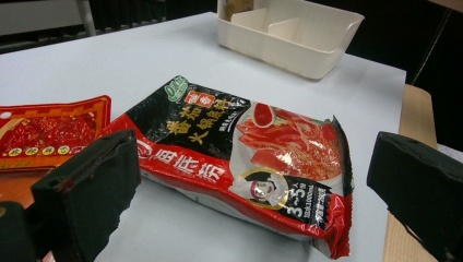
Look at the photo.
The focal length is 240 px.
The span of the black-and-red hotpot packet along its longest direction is 19.4 centimeters.
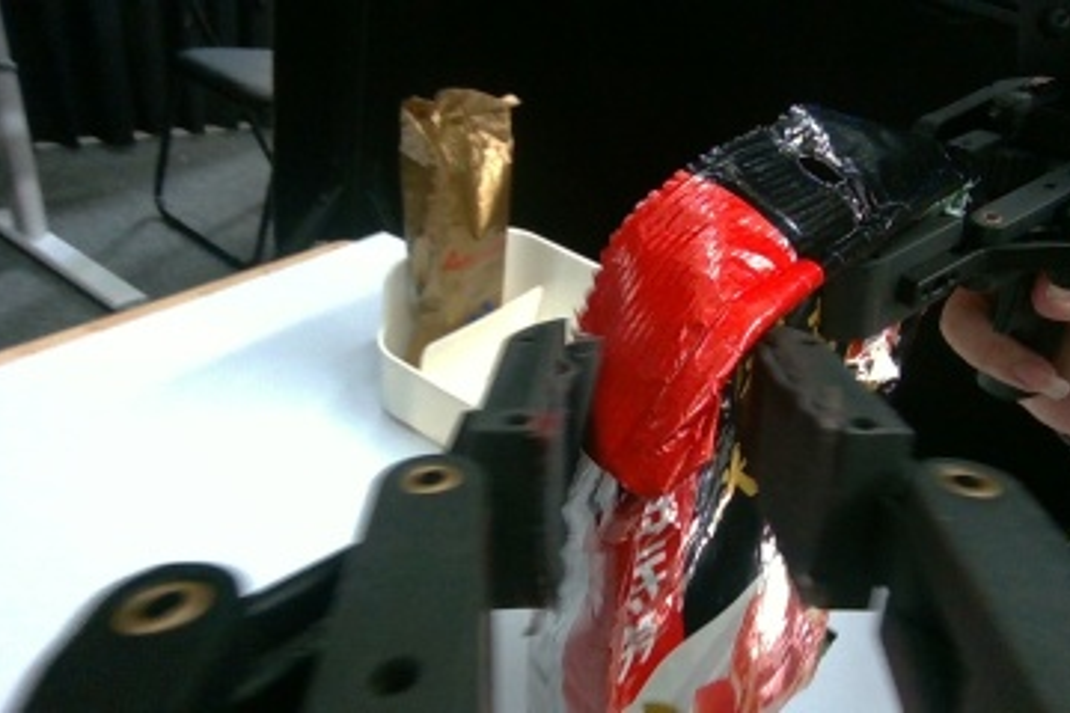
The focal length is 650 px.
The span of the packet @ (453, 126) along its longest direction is 13.7 centimeters.
